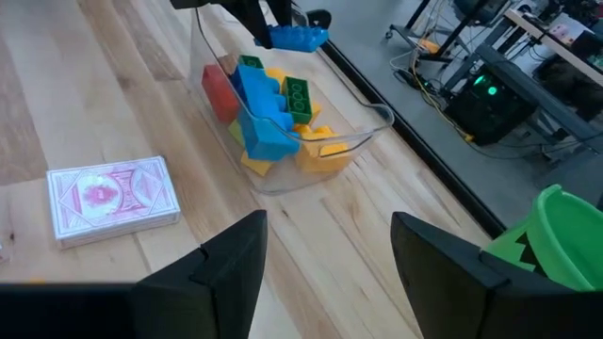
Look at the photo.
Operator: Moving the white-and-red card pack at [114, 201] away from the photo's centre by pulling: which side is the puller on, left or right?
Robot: left
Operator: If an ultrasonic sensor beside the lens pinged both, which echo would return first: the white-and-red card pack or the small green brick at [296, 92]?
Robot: the white-and-red card pack
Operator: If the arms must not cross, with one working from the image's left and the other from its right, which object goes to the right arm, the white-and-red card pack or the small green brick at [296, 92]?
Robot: the small green brick
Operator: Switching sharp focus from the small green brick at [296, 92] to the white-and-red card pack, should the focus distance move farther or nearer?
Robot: nearer
